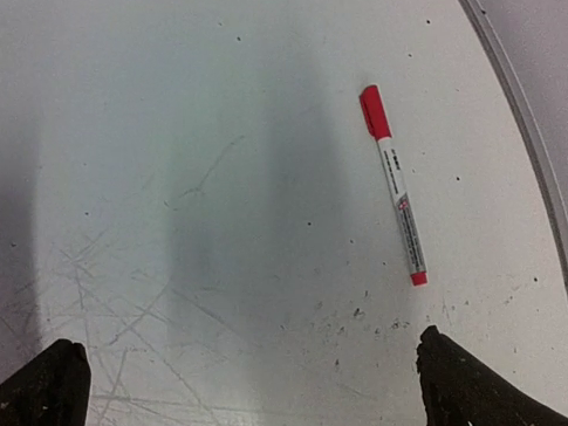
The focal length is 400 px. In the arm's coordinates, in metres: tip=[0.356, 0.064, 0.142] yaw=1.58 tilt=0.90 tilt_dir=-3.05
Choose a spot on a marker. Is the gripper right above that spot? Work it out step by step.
Marker: at (395, 190)
Where the gripper would land: (277, 351)
Gap right in the picture: about 0.081 m
Gap up in the picture: about 0.098 m
Picture right, in the arm's axes = (cos(yaw), sin(yaw)) = (cos(1.58), sin(1.58)) = (-0.009, 1.000)
Picture up, in the arm's axes = (-sin(yaw), cos(yaw)) = (-1.000, -0.009)
Move = gap right * picture right + gap up * picture up = 0.081 * (-0.009, 1.000) + 0.098 * (-1.000, -0.009) = (-0.099, 0.080) m
Goal = tip + move = (0.356, 0.064) + (-0.099, 0.080) = (0.257, 0.144) m
Length of the move = sqrt((-0.099)^2 + 0.080^2) = 0.127 m
Lined up (within 0.02 m)? 0.127 >= 0.02, so no
